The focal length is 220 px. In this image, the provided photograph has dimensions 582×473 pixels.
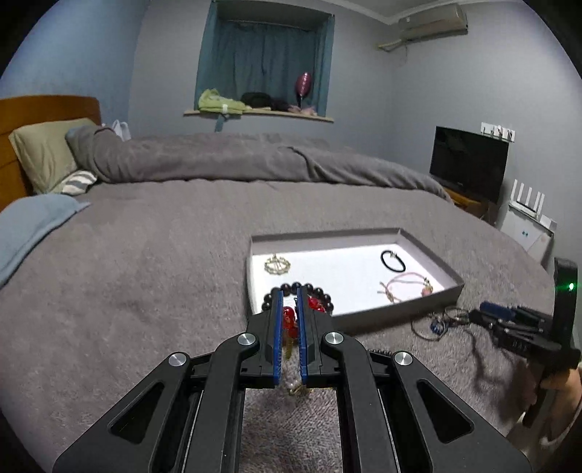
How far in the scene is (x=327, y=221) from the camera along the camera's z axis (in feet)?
1.691

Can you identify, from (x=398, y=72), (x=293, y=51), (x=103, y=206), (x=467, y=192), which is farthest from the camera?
(x=293, y=51)

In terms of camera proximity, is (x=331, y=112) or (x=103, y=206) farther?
(x=331, y=112)

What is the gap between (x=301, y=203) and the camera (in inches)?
24.07

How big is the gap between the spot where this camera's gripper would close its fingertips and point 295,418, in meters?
0.102

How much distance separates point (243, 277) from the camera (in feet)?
1.016

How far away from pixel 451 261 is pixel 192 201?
25.56 inches

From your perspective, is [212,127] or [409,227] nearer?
[409,227]

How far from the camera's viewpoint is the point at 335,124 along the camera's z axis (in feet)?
7.486

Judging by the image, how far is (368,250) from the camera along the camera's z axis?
39.4 centimetres

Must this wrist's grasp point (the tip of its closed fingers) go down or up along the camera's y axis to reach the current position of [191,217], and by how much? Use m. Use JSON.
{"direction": "up", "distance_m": 0.087}

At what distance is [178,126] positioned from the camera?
1.863 meters

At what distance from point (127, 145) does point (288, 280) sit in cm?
104.7

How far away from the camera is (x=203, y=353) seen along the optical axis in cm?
18.3

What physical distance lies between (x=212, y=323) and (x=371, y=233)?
1.026 feet

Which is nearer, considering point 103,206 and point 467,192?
point 103,206

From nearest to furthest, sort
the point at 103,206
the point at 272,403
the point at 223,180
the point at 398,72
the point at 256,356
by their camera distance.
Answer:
the point at 256,356
the point at 272,403
the point at 103,206
the point at 223,180
the point at 398,72

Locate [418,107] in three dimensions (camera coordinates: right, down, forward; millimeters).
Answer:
(1314, -1375, 1752)

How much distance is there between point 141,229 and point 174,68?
7.258 ft

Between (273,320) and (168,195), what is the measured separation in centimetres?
65.2

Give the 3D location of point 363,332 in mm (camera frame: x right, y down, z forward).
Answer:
(79, 101, 223)

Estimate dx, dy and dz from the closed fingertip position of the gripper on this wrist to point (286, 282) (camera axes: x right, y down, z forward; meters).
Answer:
(-0.007, 0.023, 0.181)

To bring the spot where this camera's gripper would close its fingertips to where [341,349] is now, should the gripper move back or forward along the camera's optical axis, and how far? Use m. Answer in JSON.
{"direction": "back", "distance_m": 0.060}

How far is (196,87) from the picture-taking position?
171.5 cm

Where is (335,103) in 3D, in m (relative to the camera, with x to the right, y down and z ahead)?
(0.498, -1.538, 2.157)

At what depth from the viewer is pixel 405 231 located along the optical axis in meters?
0.396

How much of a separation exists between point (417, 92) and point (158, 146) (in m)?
2.391
